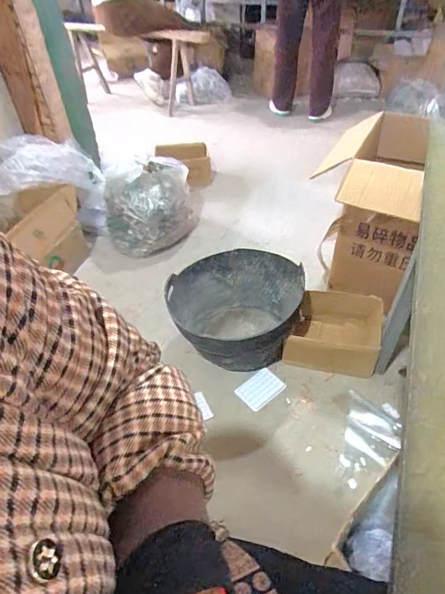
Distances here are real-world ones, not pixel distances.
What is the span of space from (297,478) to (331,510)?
0.353 feet

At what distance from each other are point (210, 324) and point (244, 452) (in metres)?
0.480

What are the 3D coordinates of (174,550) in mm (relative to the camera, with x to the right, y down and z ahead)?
(-29, 153, 234)

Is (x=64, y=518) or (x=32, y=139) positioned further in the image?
(x=32, y=139)

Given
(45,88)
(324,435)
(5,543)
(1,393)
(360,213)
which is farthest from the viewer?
(45,88)

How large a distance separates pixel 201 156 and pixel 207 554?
6.650 ft

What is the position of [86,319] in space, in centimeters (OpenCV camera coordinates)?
(-9.4, 1.6, 27.6)

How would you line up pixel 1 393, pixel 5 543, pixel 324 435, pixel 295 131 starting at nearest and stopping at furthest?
pixel 5 543
pixel 1 393
pixel 324 435
pixel 295 131

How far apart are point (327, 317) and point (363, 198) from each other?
0.423m

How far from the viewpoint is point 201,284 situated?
1325 millimetres

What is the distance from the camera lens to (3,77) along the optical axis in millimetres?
1483

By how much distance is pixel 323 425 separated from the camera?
3.465 feet

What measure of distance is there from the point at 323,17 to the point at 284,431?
246.1cm

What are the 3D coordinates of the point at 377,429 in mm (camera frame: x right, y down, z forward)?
(413, 353, 1021)

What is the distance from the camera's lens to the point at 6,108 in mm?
1462

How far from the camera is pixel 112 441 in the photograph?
26.6 cm

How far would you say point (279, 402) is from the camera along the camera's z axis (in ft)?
3.656

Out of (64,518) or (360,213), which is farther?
(360,213)

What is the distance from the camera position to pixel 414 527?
25.3cm

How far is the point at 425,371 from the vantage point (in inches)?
13.44

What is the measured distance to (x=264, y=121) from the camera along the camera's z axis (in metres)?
2.447

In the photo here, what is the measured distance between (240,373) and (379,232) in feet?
1.946

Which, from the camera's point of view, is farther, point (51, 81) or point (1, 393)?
point (51, 81)
